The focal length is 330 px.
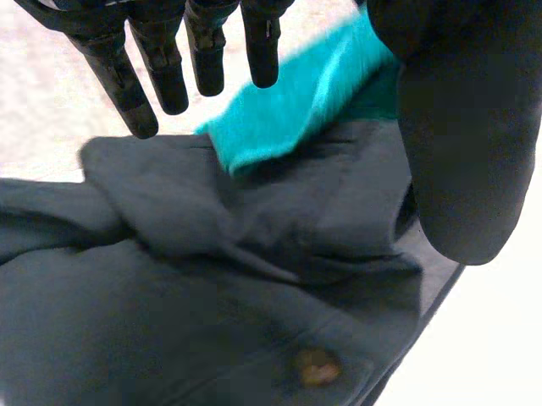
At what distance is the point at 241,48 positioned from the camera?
0.816 meters

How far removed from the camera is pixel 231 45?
2.612 ft

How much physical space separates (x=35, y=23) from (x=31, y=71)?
3.16 inches

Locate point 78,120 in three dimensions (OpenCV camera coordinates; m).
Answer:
(-0.371, -0.164, 0.633)

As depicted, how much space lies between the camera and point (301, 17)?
0.907m

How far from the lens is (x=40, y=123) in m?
0.597

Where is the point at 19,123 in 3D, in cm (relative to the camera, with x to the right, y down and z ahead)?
(-44.4, -14.4, 57.8)

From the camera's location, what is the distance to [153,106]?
0.714 meters

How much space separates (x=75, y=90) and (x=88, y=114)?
4.8 centimetres

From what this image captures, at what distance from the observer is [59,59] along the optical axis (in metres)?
0.593

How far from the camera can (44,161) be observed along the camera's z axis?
24.17 inches

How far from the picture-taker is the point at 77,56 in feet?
1.996

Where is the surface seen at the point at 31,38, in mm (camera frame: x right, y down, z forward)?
(-410, -286, 563)

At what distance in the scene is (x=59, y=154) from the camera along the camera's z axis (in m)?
0.627
